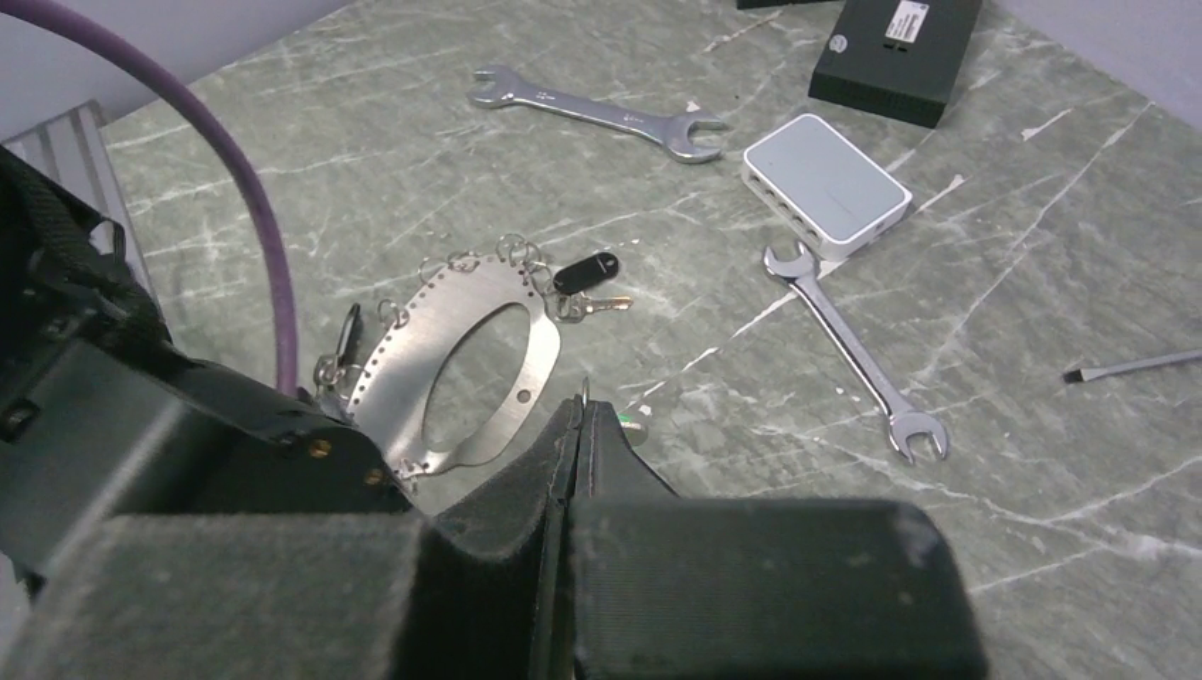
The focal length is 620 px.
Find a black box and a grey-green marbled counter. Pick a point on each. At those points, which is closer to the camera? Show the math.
Black box: at (893, 57), depth ≈ 46.7 cm
Grey-green marbled counter: at (1049, 468), depth ≈ 35.2 cm
Compare the depths: 35.2 < 46.7
Closer: grey-green marbled counter
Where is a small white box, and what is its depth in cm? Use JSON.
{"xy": [827, 182], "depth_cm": 42.7}
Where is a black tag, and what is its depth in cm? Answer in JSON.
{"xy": [586, 271], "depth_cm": 43.5}
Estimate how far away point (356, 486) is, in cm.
14.2
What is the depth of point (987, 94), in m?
0.475
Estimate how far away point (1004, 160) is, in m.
0.446
